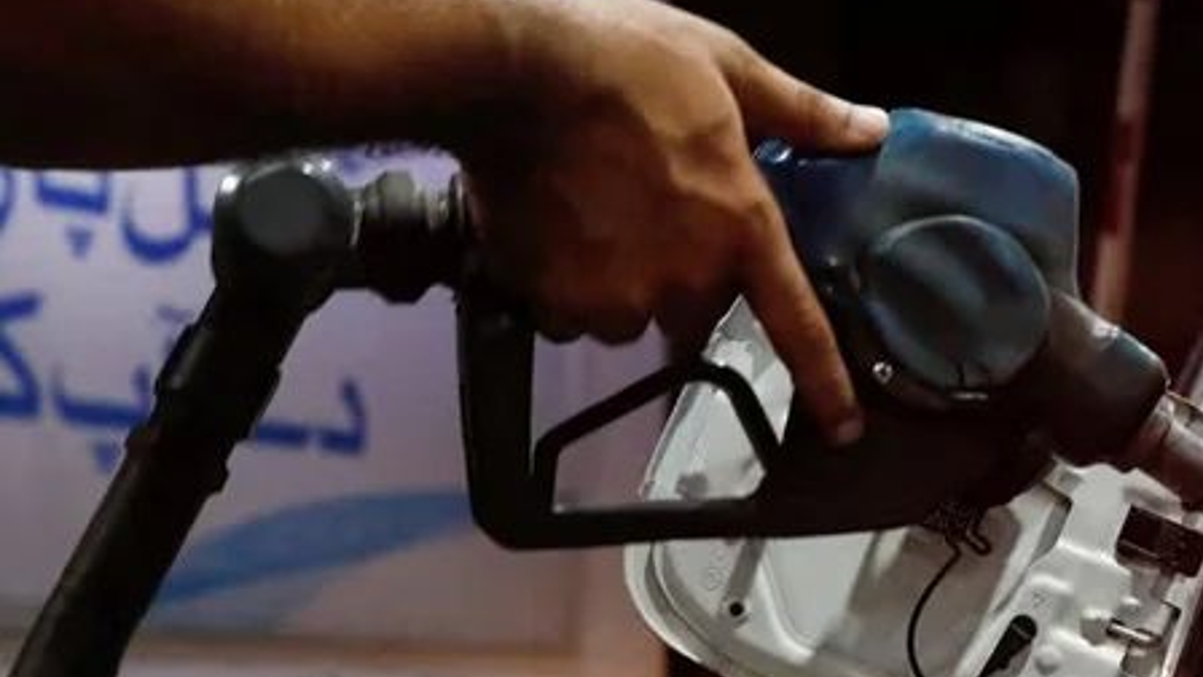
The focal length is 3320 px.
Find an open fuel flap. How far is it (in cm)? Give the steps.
Pixel: (927, 600)
Edge pixels: (627, 552), (1169, 664)
Apparent size = sqrt((1169 - 627)**2 + (664 - 552)**2) = 553 px
Physical size ~ 17.0 cm
Depth = focal length * physical size / apparent size = 3320 * 17.0 / 553 = 102.1 cm
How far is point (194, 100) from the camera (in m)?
0.871
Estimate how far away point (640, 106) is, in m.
0.875
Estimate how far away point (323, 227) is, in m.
0.976
